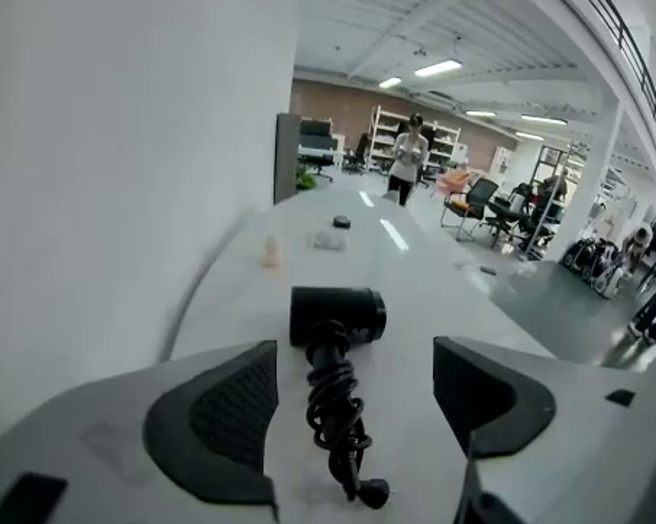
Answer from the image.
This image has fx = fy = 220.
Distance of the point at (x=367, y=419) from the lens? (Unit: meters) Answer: ~0.215 meters
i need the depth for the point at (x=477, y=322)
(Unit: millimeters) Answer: ~338 millimeters
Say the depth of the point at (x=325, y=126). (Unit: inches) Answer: ~134.7 inches
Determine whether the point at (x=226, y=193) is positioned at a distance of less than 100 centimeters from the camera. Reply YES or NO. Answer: YES
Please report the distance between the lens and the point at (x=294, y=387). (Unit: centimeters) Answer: ~23.9 centimeters
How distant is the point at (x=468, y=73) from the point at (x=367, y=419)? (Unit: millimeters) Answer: ~4973 millimeters
